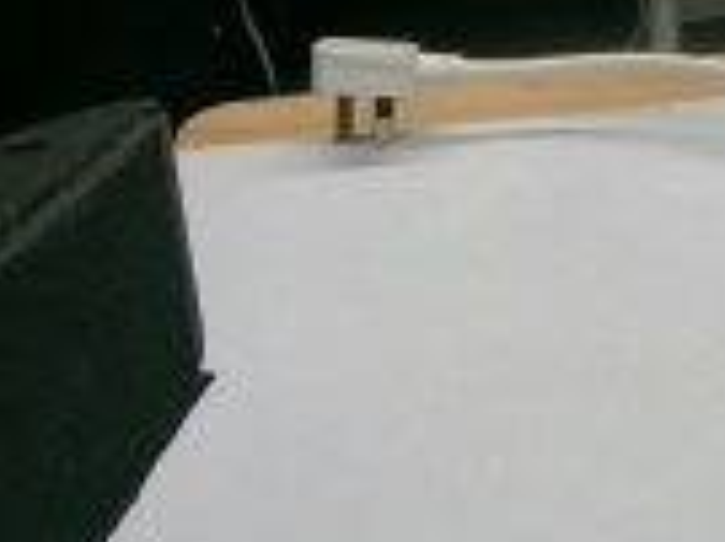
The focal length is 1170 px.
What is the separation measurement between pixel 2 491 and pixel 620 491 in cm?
20.2

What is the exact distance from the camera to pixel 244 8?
2045 millimetres

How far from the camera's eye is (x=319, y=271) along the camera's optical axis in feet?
1.223

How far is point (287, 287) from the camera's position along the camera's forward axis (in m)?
0.367

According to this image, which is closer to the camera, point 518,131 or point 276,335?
point 276,335

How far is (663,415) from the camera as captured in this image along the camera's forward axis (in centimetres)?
28.1

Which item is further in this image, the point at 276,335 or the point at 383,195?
the point at 383,195

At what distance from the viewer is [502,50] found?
2034 millimetres

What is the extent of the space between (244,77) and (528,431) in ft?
6.003

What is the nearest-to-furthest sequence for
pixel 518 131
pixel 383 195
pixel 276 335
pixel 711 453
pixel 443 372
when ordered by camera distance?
pixel 711 453
pixel 443 372
pixel 276 335
pixel 383 195
pixel 518 131

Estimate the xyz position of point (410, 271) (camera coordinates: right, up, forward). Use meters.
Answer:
(0.016, 0.000, 0.364)

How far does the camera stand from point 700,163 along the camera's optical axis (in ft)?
1.301

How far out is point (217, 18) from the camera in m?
2.038

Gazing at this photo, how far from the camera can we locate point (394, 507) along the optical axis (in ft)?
0.888

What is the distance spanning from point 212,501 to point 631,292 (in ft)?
0.417

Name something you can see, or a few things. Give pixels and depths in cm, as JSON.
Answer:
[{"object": "plug", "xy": [367, 67], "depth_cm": 43.1}]

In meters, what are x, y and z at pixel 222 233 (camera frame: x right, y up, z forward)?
(-0.043, 0.013, 0.406)

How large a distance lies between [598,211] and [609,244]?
0.82 inches
